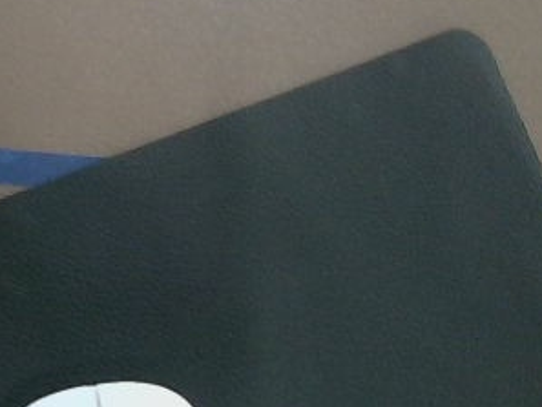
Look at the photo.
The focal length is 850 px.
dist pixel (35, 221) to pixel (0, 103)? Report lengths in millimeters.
My estimate is 35 millimeters.
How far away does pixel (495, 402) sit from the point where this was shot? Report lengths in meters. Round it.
0.25 meters from the camera.
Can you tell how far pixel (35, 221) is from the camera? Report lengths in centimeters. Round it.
I'd estimate 23 centimeters.
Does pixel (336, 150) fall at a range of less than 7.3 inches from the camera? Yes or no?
no
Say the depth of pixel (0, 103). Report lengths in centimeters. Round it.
Somewhere near 23 centimeters.
